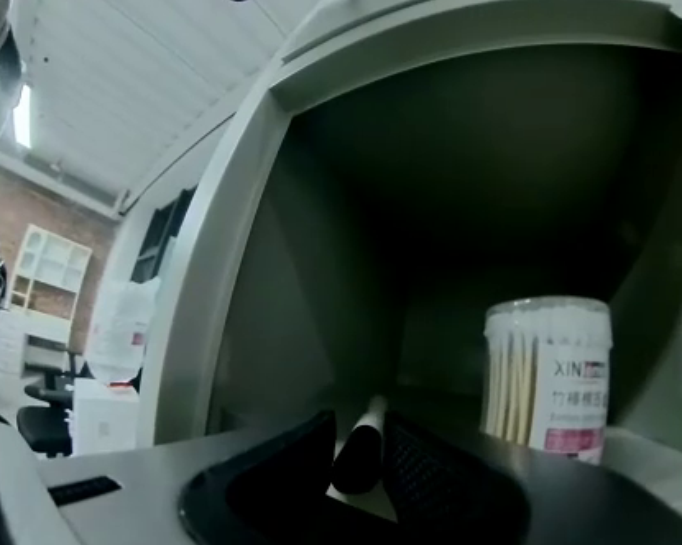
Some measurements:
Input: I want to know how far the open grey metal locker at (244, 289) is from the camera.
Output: 0.163 m
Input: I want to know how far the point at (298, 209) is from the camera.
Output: 0.212 m
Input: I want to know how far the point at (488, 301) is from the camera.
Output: 0.368 m
